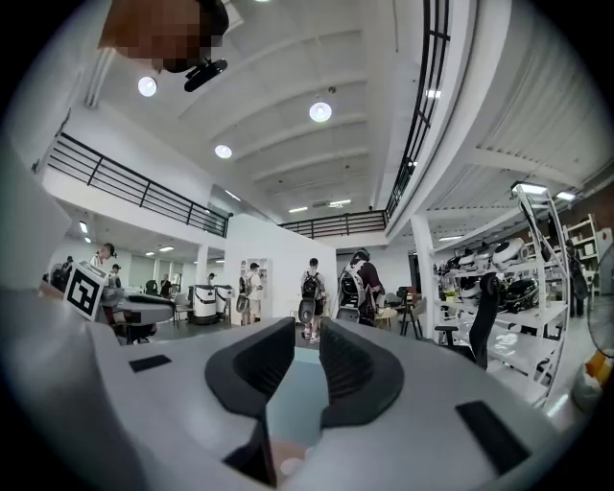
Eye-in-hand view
> how far away is point column 209, row 155 from the camera in this shot
(a) 4.31 meters (b) 2.07 meters
a
> Depth of point column 215, row 270 from the viewer?
(a) 1.23 meters (b) 2.16 meters (c) 3.78 meters (d) 6.62 meters
d
> what depth is point column 347, row 215 at
(a) 3.03 meters (b) 0.95 meters (c) 1.70 meters (d) 5.41 meters
d
> Of the two, point column 317, row 170 and point column 295, row 209, which is closest to the camera?
(a) point column 317, row 170 (b) point column 295, row 209
a
> If I'm looking through this camera, how far away is point column 284, row 227?
(a) 8.59 meters (b) 6.12 meters
b
> Measure how far point column 209, row 155 and point column 356, row 235 are from each other.
(a) 6.25 meters (b) 8.94 meters
a
> Distance of point column 295, row 209 relative to point column 347, row 215?
(a) 4.14 meters (b) 2.78 meters (c) 6.16 meters (d) 1.87 meters
a
> Depth estimate for point column 356, row 235, please.
(a) 3.32 meters (b) 2.20 meters (c) 5.00 meters (d) 7.52 meters
c
